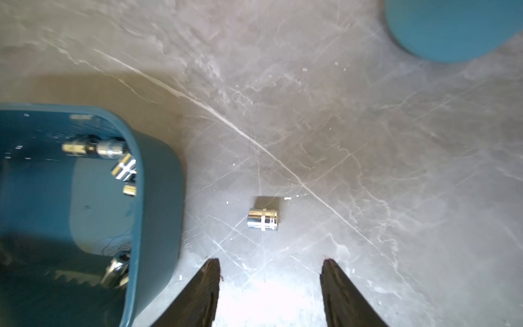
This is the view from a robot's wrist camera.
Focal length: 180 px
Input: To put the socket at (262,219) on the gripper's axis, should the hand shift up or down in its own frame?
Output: The gripper should go down.
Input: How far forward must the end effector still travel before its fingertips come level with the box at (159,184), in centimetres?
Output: About 5.4 centimetres.
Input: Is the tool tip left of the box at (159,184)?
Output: no
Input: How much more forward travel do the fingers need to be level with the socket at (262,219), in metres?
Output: Close to 0.066 metres.
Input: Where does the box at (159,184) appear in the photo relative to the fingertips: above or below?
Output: In the photo, the box at (159,184) is above the fingertips.
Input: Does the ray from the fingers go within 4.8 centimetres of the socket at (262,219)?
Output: yes
